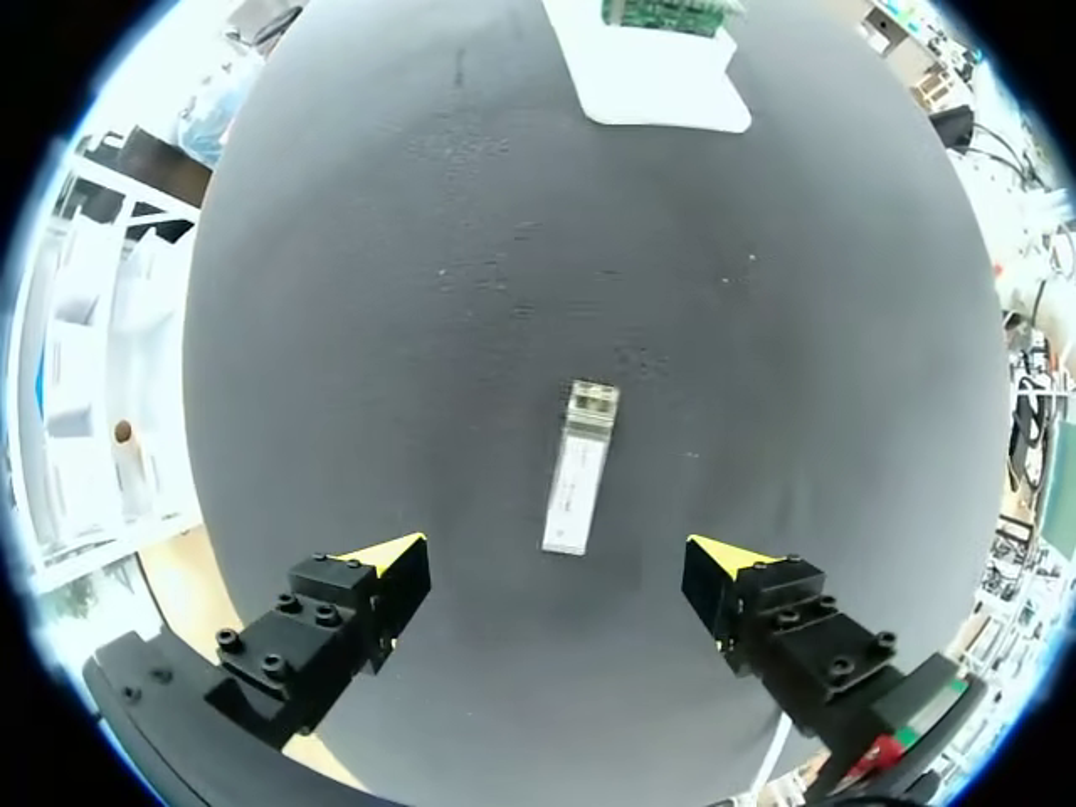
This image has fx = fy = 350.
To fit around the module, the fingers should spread 1.5 cm.
